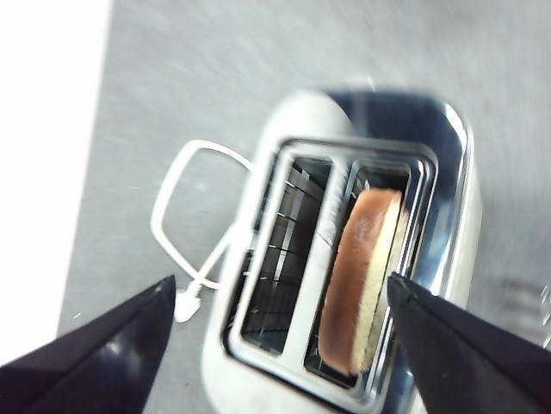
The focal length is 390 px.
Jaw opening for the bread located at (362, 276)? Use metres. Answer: About 0.03 m
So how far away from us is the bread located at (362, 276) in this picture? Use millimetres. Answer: About 230 mm
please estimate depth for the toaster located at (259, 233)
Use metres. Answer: About 0.29 m
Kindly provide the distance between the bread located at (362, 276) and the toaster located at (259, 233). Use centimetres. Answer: About 9 cm
